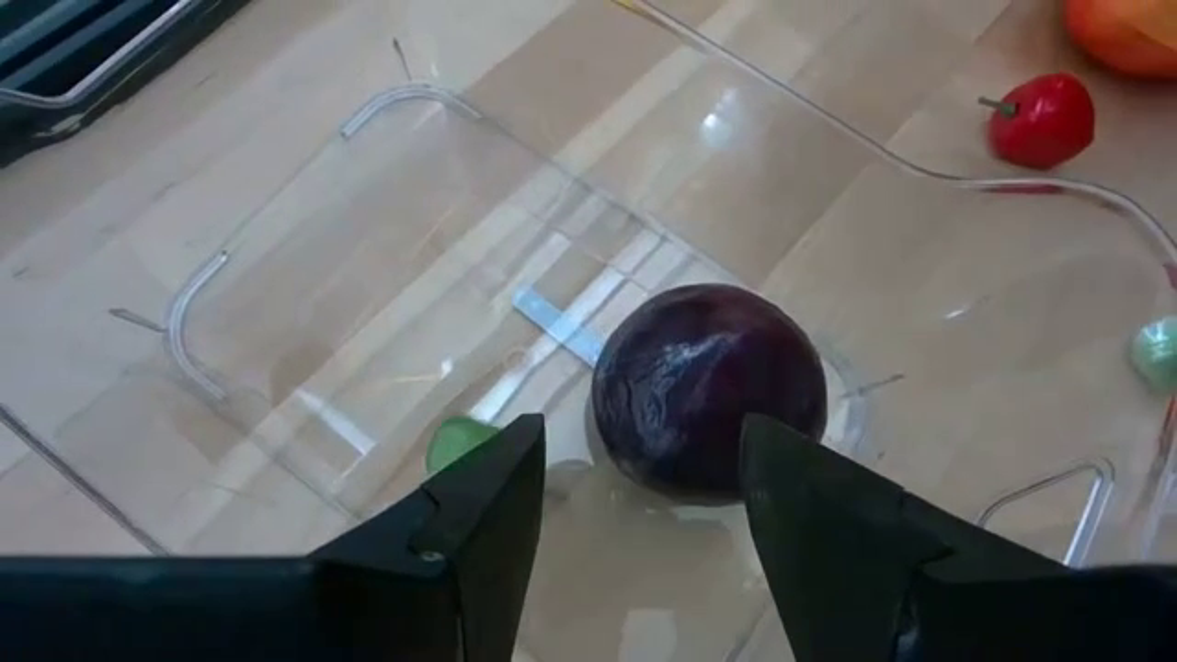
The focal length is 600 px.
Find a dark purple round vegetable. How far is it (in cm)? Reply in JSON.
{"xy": [708, 357], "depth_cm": 16.1}
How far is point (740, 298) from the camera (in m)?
0.175
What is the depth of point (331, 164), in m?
0.231
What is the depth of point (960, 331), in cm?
22.2
